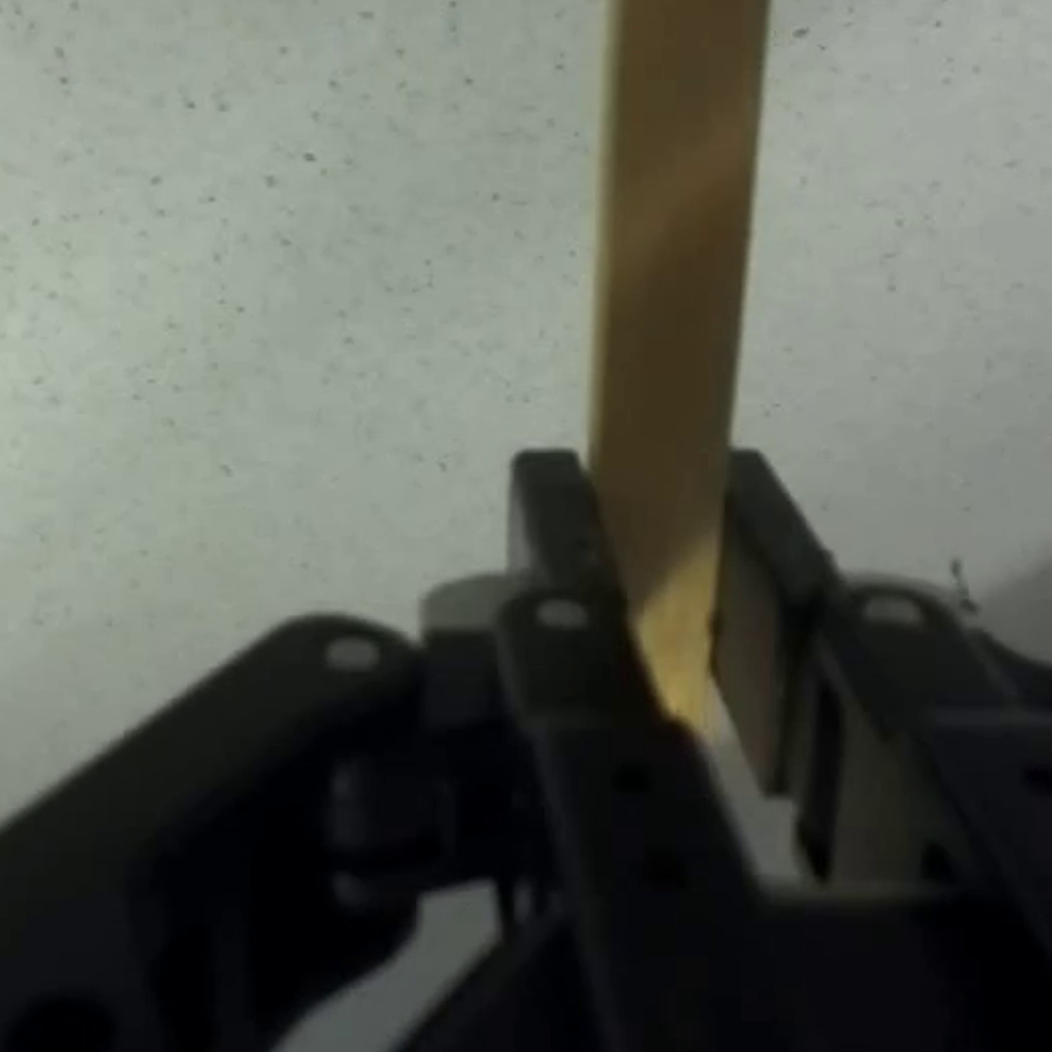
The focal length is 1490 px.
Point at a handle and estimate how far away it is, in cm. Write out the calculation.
Position in the image: (689, 74)
Opposite edges: (600, 175), (755, 181)
Size in pixels = √((755 - 600)² + (181 - 175)²) = 155 px
Physical size ≈ 1.4 cm
Distance from the camera = focal length × physical size / size in pixels = 1490 × 1.4 / 155 = 13.5 cm
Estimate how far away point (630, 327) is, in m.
0.149
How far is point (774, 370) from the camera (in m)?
0.407
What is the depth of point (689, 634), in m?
0.161
